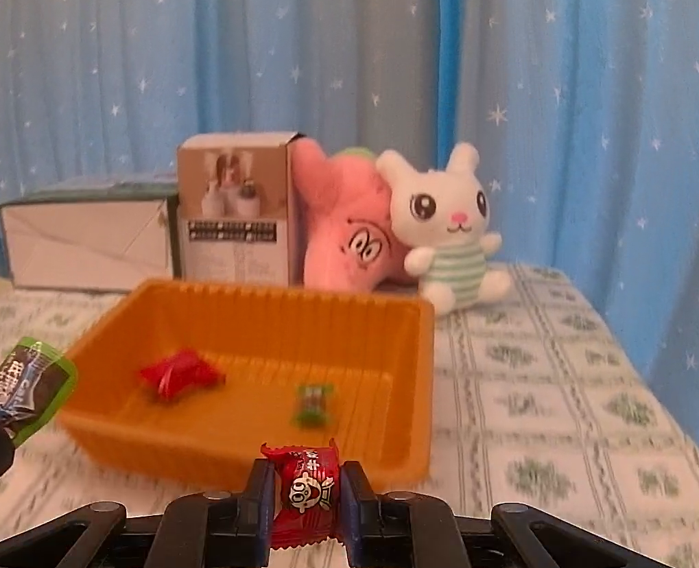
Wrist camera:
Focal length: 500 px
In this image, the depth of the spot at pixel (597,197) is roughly 0.74 metres.
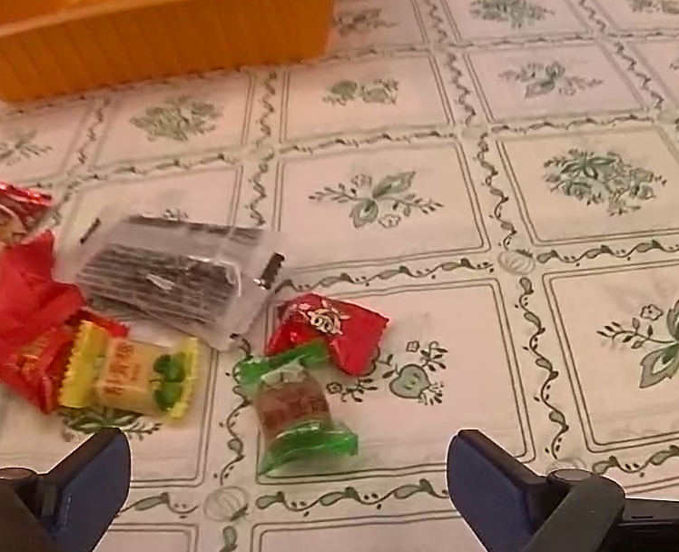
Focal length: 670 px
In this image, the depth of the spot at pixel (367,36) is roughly 0.39 metres.
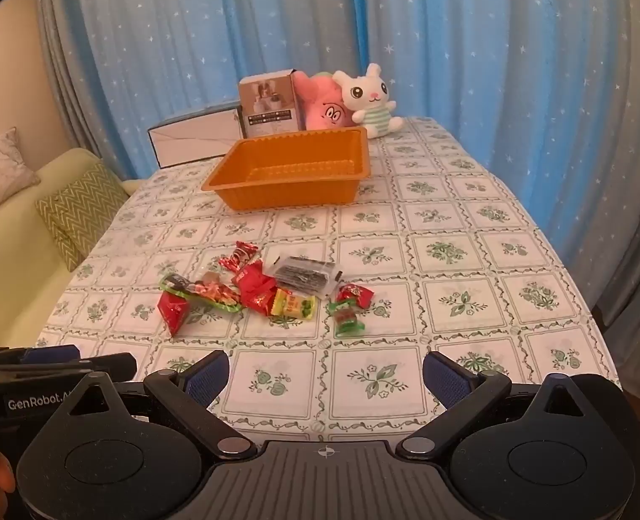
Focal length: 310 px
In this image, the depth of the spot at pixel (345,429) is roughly 0.24 metres.
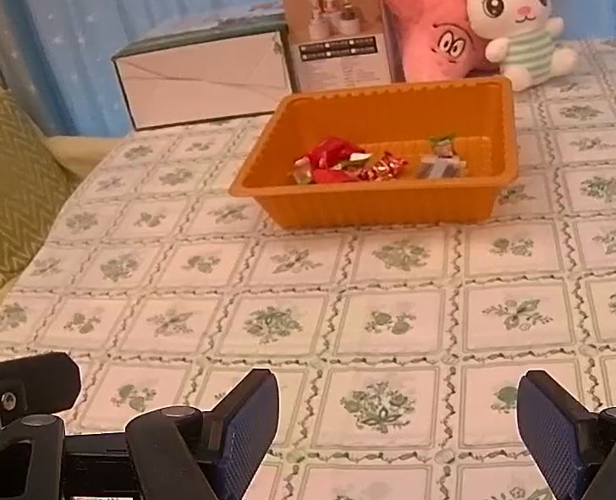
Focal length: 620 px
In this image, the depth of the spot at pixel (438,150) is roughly 0.67 metres.
